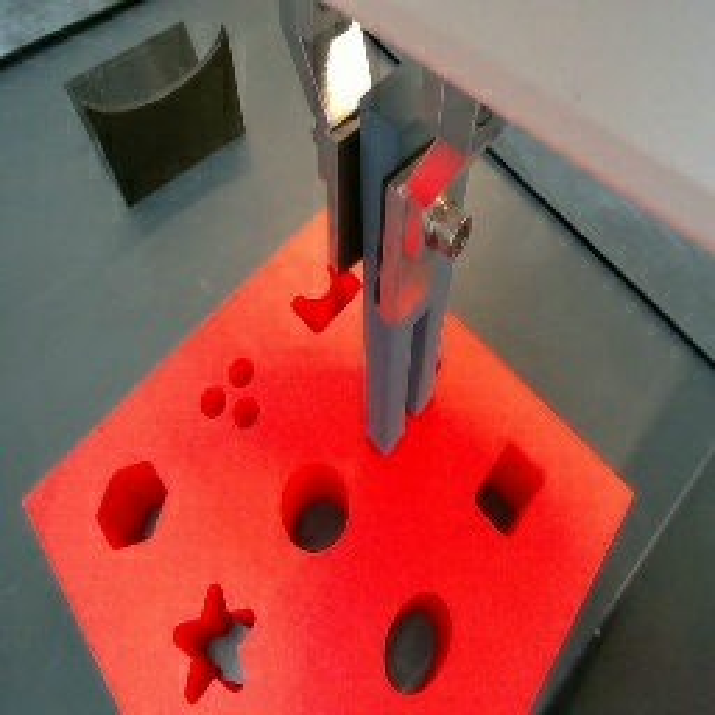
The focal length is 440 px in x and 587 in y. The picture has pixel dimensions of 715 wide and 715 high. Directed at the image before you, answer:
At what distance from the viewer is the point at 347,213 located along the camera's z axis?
134 millimetres

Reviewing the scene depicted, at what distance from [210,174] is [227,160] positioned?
19mm

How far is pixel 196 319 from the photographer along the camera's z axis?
1.090ft

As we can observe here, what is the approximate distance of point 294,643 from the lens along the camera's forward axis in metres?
0.200

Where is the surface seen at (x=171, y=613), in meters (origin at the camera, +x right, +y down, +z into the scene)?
(-0.084, 0.090, 0.205)

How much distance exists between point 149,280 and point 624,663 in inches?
14.29

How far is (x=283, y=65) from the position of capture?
45.7 cm

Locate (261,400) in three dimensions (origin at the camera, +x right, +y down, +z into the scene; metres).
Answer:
(-0.050, 0.017, 0.249)

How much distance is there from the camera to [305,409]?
247 millimetres

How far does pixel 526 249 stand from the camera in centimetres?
35.6

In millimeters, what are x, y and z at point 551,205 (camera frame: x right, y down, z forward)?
(172, -99, 369)

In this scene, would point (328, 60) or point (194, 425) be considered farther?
point (194, 425)

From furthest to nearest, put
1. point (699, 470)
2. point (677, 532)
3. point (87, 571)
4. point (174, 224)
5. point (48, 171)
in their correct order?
point (48, 171) > point (174, 224) > point (699, 470) > point (677, 532) > point (87, 571)

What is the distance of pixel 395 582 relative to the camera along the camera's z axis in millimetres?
210

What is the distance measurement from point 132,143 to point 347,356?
23.7 cm

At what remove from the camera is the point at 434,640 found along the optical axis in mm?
242

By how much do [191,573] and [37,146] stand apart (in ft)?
1.229

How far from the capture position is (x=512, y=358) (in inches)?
12.44

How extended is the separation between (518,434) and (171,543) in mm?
187

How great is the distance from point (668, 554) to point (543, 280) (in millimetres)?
164

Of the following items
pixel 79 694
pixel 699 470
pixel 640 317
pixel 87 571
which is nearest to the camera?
pixel 87 571

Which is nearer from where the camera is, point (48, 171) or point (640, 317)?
point (640, 317)

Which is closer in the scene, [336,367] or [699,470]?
[336,367]
